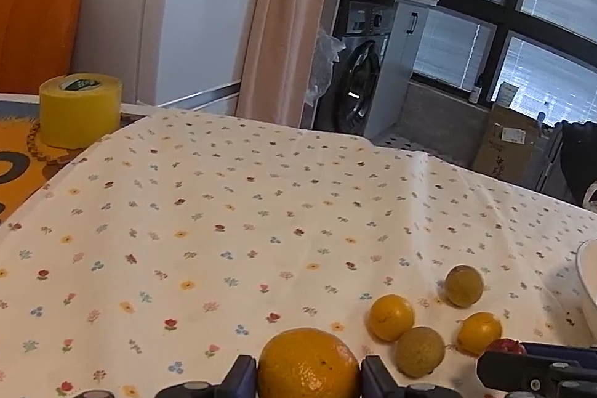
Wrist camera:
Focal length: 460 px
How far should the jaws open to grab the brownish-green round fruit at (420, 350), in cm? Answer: Roughly 2.7 cm.
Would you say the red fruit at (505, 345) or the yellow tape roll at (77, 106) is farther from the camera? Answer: The yellow tape roll.
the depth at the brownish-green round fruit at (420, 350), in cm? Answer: Roughly 22.0 cm.
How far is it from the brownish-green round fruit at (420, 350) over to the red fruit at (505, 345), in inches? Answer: Roughly 1.7 in.
